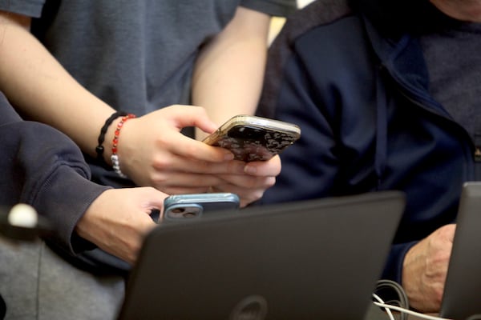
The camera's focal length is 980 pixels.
In real life, the beaded bracelet near 116,144 is about 7.2 cm long.
As the crow flies, the smartphone near 254,137 to the second smartphone near 197,205 is 13.3 cm.
